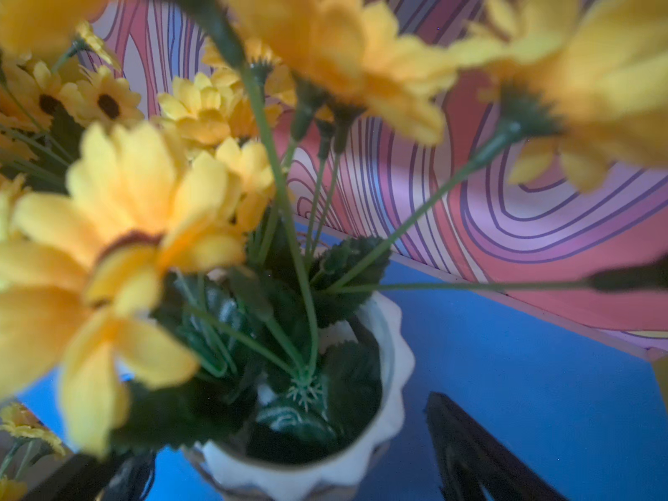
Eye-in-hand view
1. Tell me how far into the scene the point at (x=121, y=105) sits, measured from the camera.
15.3 cm
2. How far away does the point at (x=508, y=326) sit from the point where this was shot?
21.7 cm
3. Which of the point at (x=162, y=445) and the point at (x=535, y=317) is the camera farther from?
the point at (x=535, y=317)
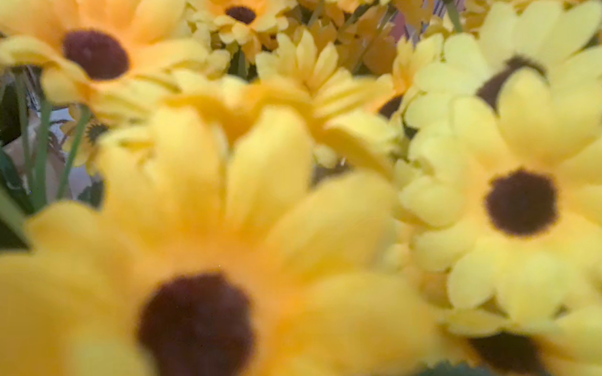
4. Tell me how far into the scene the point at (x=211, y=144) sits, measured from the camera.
6.2 cm
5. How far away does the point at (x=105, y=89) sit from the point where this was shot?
8.0 cm
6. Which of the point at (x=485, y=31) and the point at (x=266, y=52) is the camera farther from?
the point at (x=266, y=52)
